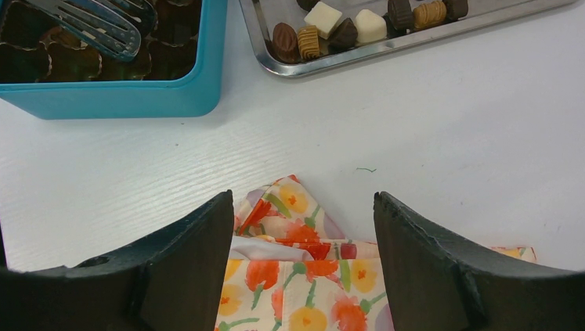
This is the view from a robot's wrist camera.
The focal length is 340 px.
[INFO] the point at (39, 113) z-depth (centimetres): 31.1
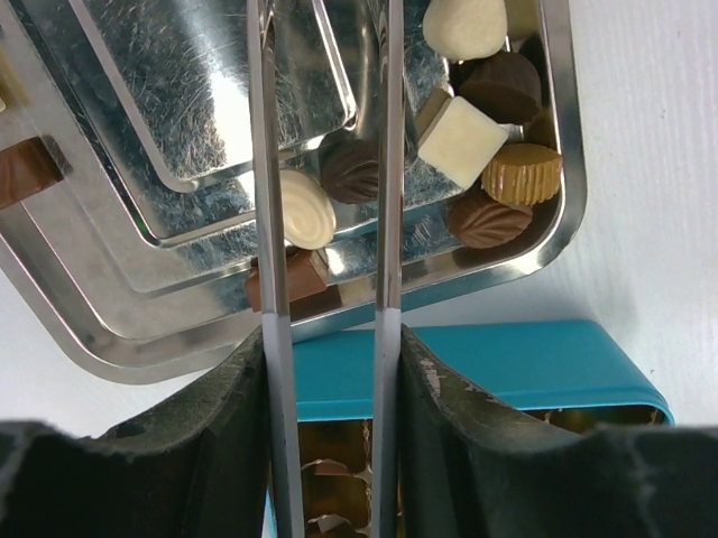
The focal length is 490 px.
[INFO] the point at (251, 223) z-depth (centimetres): 22.1
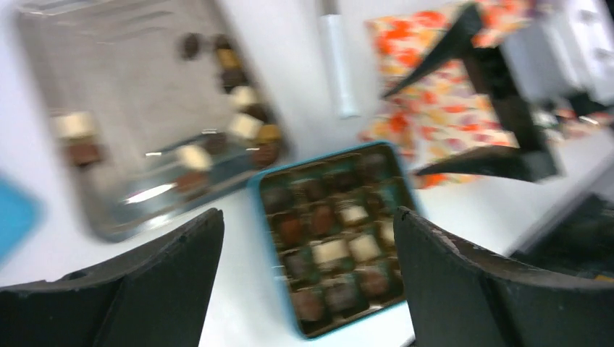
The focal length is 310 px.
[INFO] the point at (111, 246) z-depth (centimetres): 35.1
